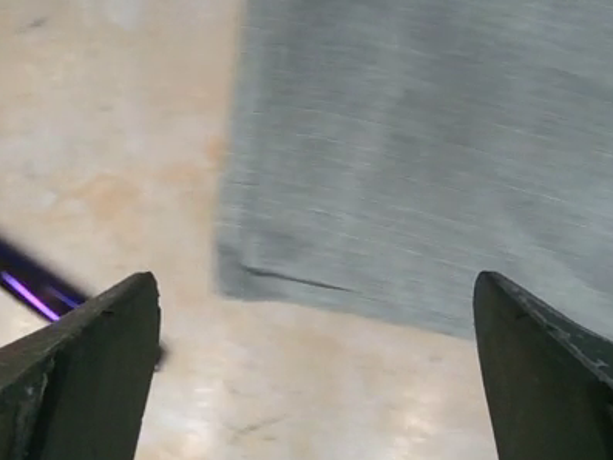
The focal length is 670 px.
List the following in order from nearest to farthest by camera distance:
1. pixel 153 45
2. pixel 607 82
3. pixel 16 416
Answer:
pixel 16 416 → pixel 607 82 → pixel 153 45

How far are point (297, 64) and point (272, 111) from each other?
18 millimetres

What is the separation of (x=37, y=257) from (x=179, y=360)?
66mm

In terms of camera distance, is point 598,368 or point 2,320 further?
point 2,320

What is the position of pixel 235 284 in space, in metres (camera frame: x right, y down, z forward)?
(-0.025, 0.019, 0.245)

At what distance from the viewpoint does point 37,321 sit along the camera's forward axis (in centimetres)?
27.0

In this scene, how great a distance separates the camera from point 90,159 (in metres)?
0.231

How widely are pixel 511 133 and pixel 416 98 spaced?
0.031 m

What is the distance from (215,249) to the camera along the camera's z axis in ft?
0.784

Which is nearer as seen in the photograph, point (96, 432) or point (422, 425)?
point (96, 432)

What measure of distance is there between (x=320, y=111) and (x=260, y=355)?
0.101 meters

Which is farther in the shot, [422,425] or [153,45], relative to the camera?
[422,425]

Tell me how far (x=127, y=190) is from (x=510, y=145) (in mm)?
129

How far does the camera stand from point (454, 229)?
0.708ft

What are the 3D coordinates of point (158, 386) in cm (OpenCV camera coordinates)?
(-5.9, 6.3, 27.5)

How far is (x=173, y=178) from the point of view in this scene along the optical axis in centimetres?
22.8

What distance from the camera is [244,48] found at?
20.2cm

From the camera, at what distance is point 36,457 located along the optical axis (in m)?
0.087

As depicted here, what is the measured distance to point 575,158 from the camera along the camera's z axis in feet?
0.644

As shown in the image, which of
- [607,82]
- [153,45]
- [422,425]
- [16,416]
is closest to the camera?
[16,416]

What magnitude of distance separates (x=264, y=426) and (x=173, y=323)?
0.190 feet

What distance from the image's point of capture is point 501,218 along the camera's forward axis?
0.691 feet

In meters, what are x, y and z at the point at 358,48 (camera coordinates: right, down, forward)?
(0.016, -0.054, 0.194)
